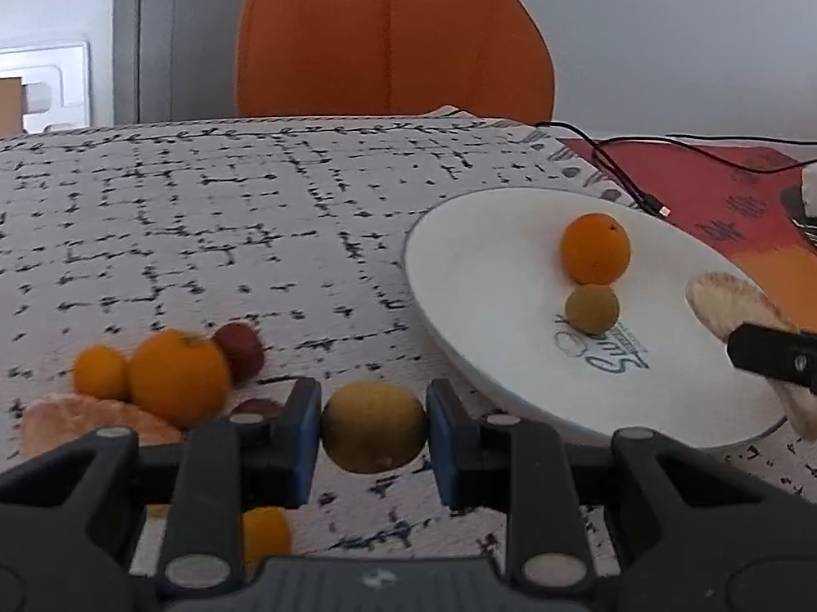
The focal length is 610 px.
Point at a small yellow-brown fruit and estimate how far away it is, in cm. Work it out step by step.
Pixel: (594, 306)
Edges: (592, 285), (592, 335)
Size in the image = 335 − 285 = 50 px
Physical size ≈ 2.5 cm
Depth = focal length × physical size ÷ size in the image = 610 × 2.5 ÷ 50 = 30.5 cm
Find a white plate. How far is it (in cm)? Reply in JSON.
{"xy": [489, 287], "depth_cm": 31.0}
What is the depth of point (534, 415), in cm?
20.0
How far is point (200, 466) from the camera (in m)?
0.083
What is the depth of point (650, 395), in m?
0.261
